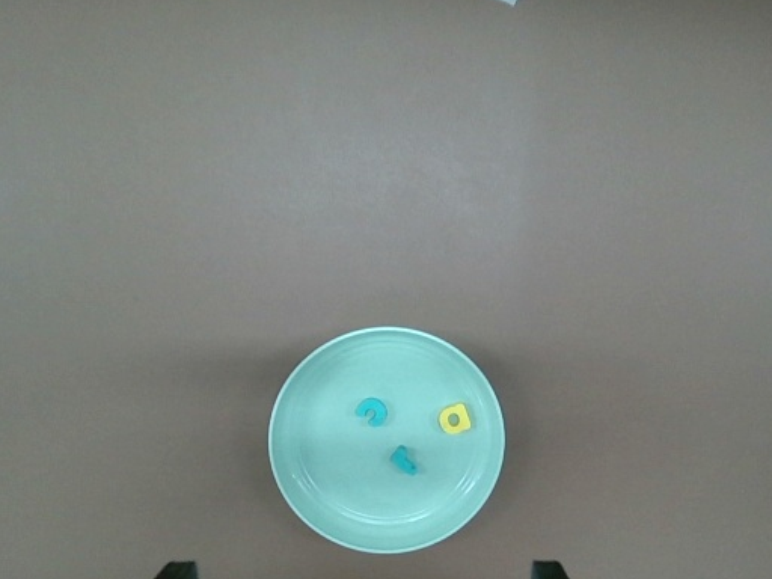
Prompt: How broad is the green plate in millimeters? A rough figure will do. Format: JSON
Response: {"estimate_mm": 197}

